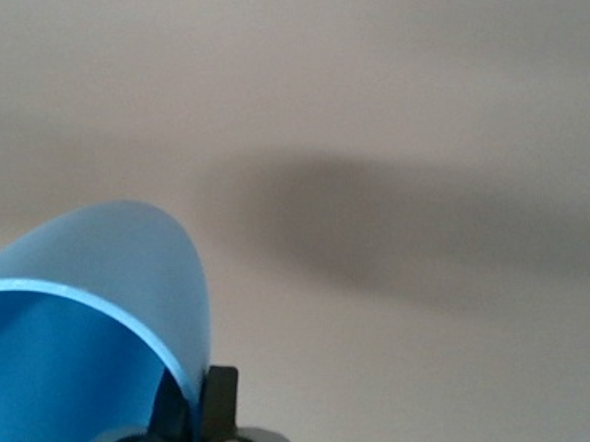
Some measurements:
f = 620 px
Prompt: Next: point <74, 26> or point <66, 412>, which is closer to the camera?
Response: point <66, 412>

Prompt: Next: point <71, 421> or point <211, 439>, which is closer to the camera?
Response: point <211, 439>

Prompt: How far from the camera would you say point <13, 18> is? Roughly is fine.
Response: approximately 291 millimeters

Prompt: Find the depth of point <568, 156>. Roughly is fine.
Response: approximately 286 millimeters

